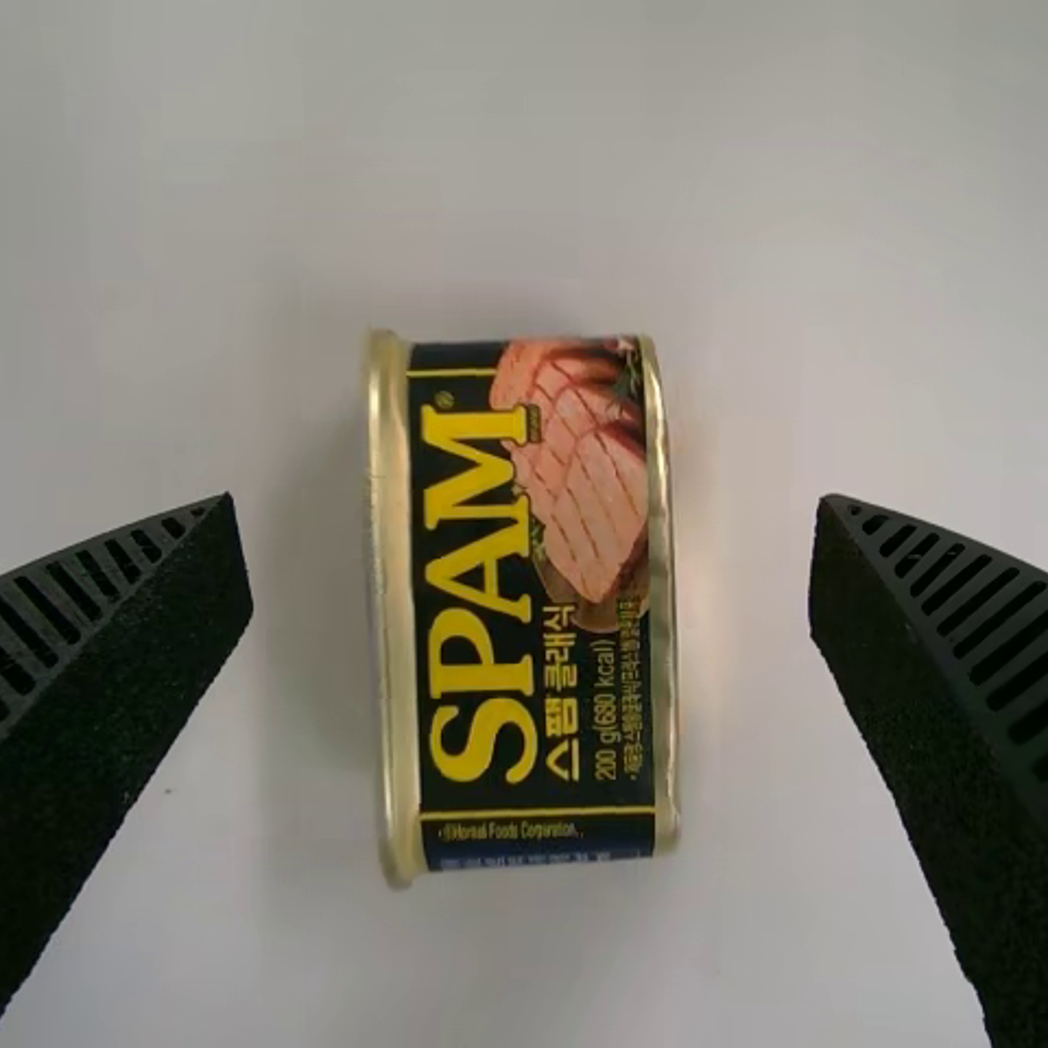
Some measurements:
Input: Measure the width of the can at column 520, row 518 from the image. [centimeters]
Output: Close to 5.0 centimeters.
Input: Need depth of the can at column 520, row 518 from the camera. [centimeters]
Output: Depth: 14.1 centimeters.
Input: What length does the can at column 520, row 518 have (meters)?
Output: 0.088 meters.
